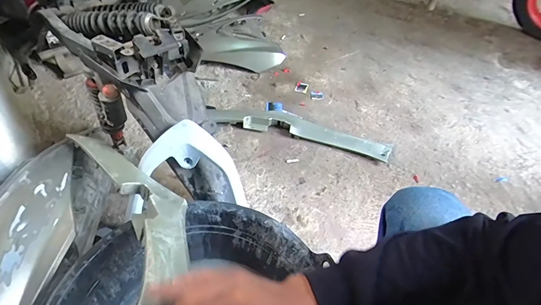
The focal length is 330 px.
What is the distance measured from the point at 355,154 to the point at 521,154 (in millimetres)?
600

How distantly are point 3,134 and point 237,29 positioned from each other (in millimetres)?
928

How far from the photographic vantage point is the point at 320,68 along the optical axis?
142.7 cm

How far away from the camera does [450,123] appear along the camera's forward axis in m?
1.25

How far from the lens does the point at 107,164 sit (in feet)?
2.34

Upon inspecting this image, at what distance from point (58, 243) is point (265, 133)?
68.2cm

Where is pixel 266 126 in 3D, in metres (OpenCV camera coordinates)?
(-0.013, -0.092, 1.147)

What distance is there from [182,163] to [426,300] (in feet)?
1.94

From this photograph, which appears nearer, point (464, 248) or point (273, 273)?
point (464, 248)

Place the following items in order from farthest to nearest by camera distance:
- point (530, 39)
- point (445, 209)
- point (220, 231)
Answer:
point (530, 39) > point (220, 231) > point (445, 209)

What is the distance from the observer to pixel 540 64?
161.0cm

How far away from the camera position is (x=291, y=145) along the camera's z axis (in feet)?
3.65

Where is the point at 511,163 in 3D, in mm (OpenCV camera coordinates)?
(825, 37, 1126)

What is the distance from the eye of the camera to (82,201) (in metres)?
0.76

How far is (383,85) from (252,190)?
780 millimetres

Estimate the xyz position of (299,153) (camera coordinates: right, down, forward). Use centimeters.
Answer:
(9.8, 0.3, 109.6)

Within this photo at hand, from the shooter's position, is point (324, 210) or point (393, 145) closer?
point (324, 210)

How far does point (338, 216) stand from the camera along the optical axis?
3.102 ft

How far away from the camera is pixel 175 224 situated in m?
0.51

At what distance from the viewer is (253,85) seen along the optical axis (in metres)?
1.32

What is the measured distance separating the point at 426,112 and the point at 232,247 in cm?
96.5

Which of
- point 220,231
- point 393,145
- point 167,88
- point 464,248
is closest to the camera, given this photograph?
point 464,248
